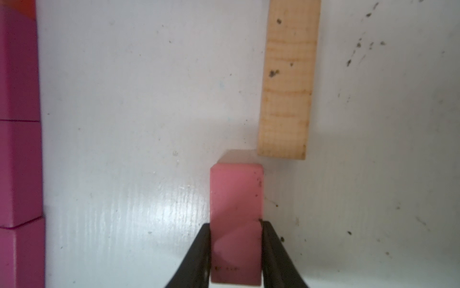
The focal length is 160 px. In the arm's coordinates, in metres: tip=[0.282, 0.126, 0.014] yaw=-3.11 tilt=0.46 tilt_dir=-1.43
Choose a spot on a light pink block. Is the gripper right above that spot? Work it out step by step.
Light pink block: pixel (236, 195)
Going straight down, the gripper lands at: (233, 233)
Offset right in the picture ≈ 0.003 m
Offset up in the picture ≈ 0.025 m
Picture right, in the arm's axes = (cos(yaw), sin(yaw)) = (cos(-3.11), sin(-3.11)) = (-1.000, -0.032)
Picture up, in the arm's axes = (-sin(yaw), cos(yaw)) = (0.032, -1.000)
Move = offset right * picture right + offset up * picture up = 0.003 * (-1.000, -0.032) + 0.025 * (0.032, -1.000) = (-0.002, -0.025) m
Goal = tip + move = (0.282, 0.126) + (-0.002, -0.025) = (0.280, 0.101) m
Distance to move = sqrt((-0.002)^2 + (-0.025)^2) = 0.025 m
Lined up (within 0.02 m)? 0.025 >= 0.02, so no
